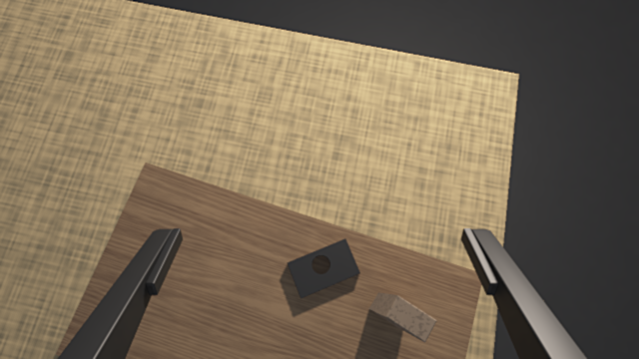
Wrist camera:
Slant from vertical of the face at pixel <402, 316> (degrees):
90°
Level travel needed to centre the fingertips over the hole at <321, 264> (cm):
0.6 cm
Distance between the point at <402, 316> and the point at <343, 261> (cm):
11.6 cm
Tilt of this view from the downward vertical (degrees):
15°
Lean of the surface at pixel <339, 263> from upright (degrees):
90°
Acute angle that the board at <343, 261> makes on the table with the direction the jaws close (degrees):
22°
